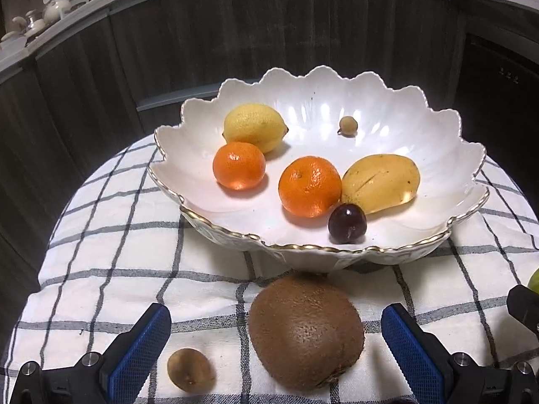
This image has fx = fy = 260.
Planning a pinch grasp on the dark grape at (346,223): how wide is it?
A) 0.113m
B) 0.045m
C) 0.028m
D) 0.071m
C
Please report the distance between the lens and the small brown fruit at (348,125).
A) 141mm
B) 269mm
B
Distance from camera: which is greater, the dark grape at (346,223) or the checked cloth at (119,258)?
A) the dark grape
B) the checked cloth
B
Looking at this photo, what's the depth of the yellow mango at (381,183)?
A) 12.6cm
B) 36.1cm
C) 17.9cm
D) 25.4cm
C
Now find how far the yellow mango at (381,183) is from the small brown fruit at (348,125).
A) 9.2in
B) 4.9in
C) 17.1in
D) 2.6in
B
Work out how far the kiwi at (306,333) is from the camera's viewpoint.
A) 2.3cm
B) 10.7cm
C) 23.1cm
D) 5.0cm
B
